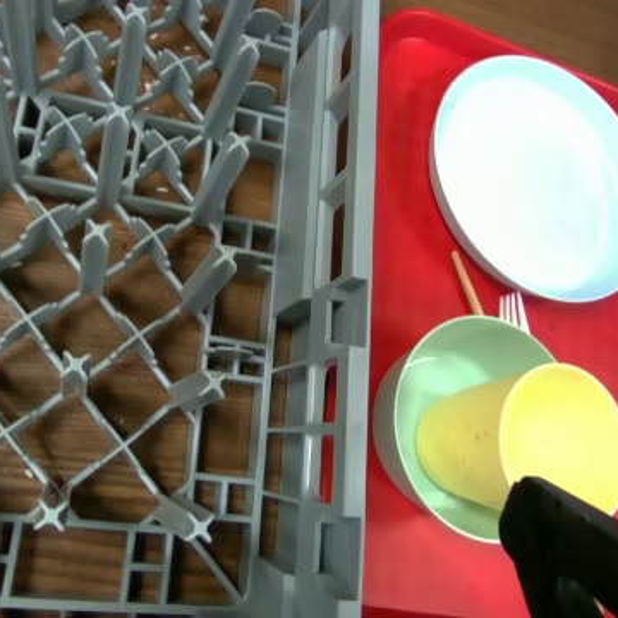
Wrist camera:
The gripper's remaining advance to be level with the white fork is 26.1 centimetres.
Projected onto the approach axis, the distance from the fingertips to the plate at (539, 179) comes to 33.1 centimetres.
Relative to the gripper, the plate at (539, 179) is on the right.
